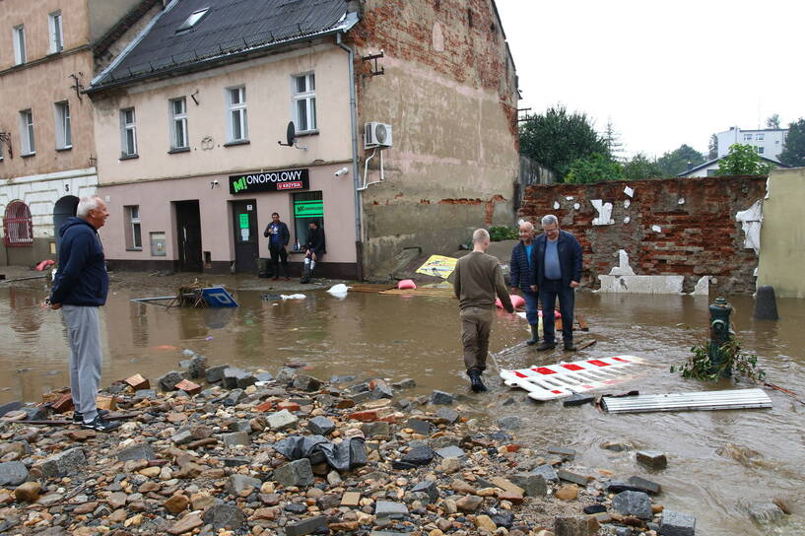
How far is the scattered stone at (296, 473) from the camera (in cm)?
441.0
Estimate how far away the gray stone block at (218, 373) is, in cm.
734.4
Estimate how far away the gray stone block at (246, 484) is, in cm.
429.9
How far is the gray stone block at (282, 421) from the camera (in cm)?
556.2
